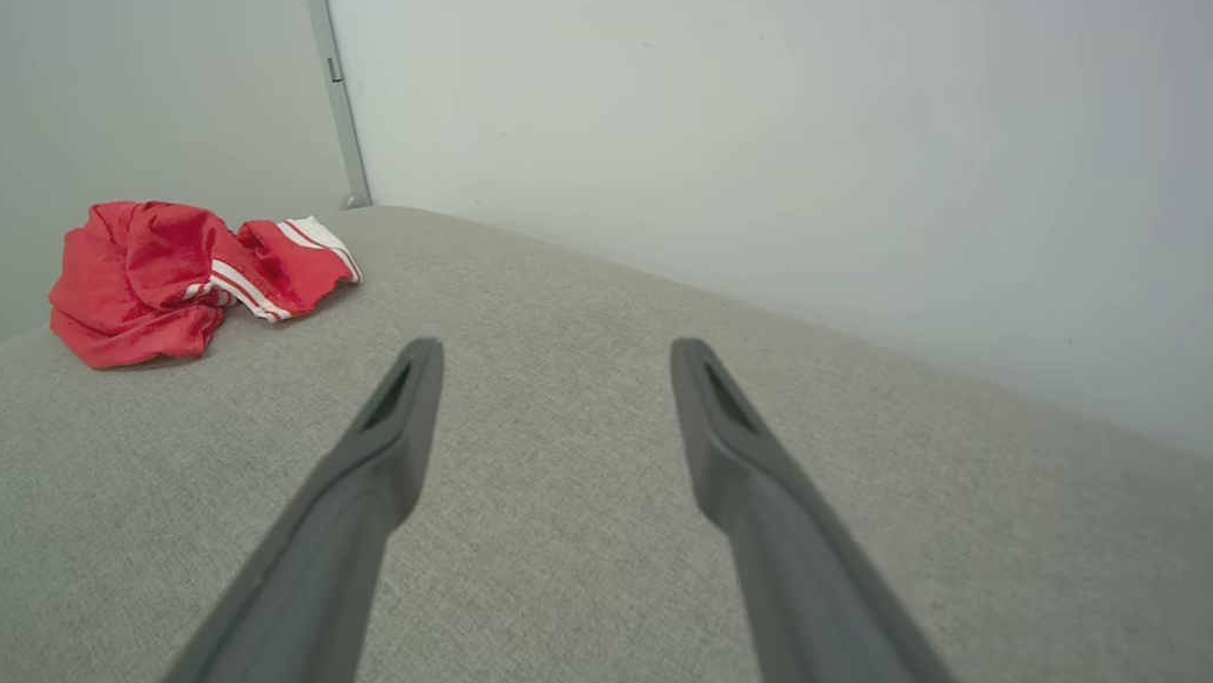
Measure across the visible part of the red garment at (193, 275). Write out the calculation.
True span ≈ 22.1 cm
Edge pixels: (51, 291), (350, 258)
Span in the image = √((350 − 51)² + (291 − 258)²) = 301 px
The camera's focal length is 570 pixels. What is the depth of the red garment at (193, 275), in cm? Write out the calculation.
Distance = focal length × true span ÷ span in the image = 570 × 22.1 ÷ 301 = 41.9 cm
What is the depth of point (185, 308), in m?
0.405
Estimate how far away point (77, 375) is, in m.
0.382
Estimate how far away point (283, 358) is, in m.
0.378
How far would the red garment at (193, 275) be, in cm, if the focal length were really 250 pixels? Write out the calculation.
Distance = focal length × true span ÷ span in the image = 250 × 22.1 ÷ 301 = 18.4 cm
